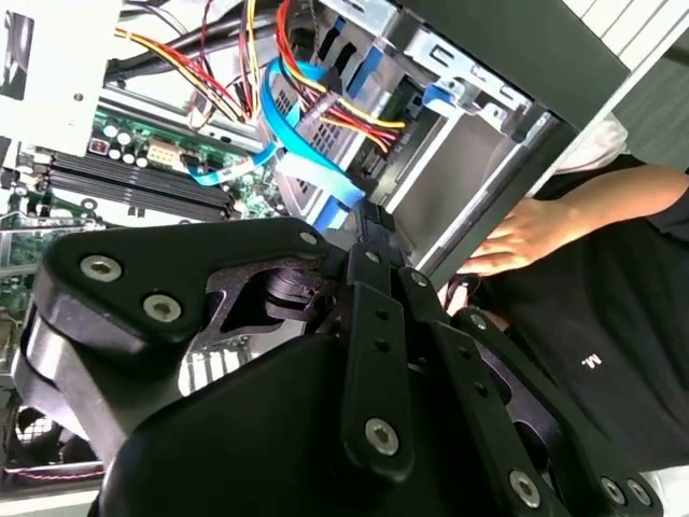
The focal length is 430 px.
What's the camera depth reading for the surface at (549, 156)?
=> roughly 9.3 in
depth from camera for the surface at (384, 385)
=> roughly 2.9 in
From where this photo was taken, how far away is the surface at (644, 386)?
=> roughly 24.9 in
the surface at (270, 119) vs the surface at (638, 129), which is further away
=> the surface at (638, 129)
